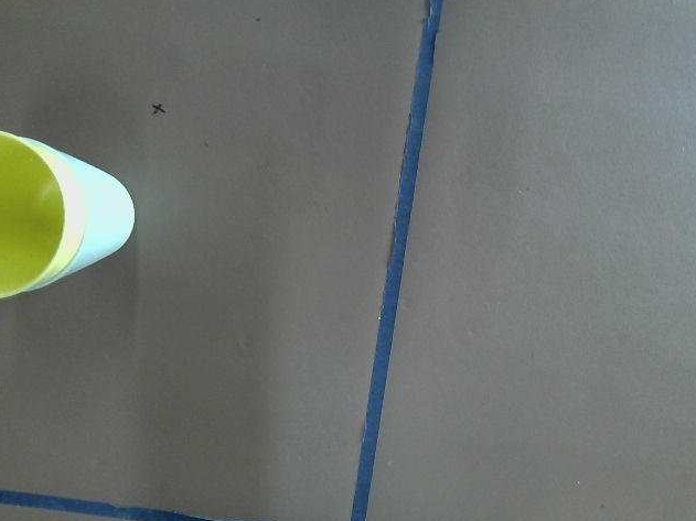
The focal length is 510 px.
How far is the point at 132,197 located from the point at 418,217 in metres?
0.184

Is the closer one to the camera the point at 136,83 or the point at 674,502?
the point at 136,83

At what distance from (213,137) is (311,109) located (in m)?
0.065

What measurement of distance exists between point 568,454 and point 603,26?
0.283 m

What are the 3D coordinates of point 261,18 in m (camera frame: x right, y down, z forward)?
(-0.054, -0.152, 0.319)

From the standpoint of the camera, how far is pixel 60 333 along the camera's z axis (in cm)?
33.5

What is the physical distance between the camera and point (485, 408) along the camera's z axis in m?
0.344

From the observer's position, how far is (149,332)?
1.102ft

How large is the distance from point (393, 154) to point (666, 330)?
219 millimetres

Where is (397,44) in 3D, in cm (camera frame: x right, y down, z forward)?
(3.1, -13.7, 32.1)

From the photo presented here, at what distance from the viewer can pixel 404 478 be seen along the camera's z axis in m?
0.348

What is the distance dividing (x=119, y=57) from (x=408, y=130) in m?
0.187

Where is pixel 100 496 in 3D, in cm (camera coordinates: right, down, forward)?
(-16.7, 16.0, 34.5)

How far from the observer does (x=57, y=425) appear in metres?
0.340

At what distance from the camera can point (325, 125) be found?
1.067ft

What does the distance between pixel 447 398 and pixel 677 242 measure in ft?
0.605

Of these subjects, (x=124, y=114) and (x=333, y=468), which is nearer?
(x=124, y=114)

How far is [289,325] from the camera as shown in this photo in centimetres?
33.7

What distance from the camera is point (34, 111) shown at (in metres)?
0.322

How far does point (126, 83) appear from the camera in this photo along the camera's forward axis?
1.053 ft
